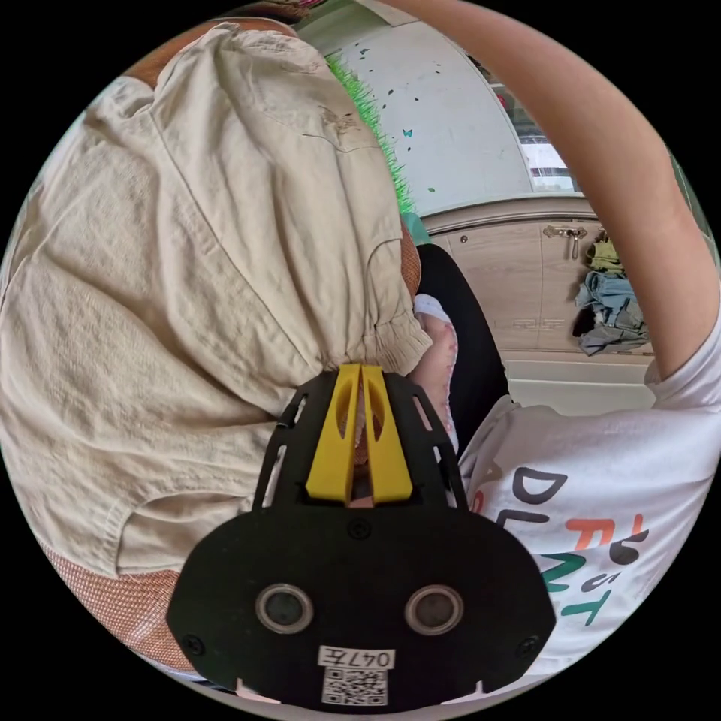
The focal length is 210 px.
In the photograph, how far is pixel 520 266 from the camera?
1.014m

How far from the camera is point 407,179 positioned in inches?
38.11

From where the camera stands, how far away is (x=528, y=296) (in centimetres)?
111.6

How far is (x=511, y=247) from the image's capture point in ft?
3.185

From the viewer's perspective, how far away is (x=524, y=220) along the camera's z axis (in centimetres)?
82.7

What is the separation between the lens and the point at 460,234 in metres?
1.092

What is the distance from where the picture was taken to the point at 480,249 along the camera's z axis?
3.548 ft

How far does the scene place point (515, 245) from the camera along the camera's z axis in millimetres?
948
